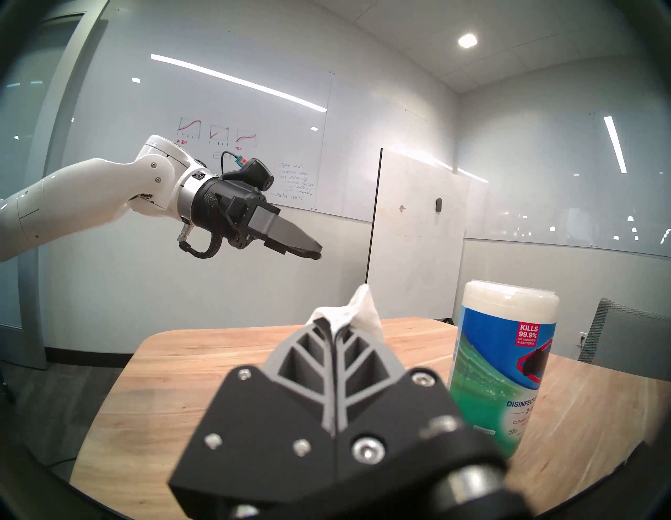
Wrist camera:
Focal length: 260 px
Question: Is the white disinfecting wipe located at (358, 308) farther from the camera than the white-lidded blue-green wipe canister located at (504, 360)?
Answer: no

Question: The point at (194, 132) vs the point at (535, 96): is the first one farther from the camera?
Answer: no

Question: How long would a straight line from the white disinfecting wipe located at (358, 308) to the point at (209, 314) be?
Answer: Looks like 1.89 m.

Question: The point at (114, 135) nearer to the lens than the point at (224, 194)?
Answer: no

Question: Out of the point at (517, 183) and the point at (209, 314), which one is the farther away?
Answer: The point at (517, 183), it's more distant.

